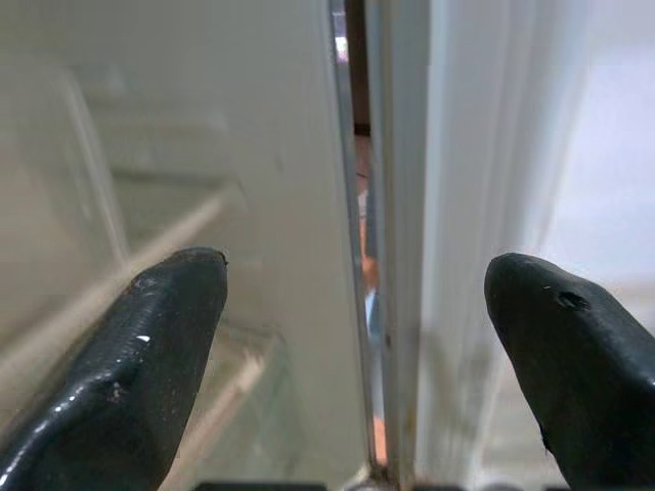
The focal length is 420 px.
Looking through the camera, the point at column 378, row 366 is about 415mm away.
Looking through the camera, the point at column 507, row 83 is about 224mm away.
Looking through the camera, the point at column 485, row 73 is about 216mm away.
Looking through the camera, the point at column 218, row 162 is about 329mm away.
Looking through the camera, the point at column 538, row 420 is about 80mm away.
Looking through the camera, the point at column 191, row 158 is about 335mm away.
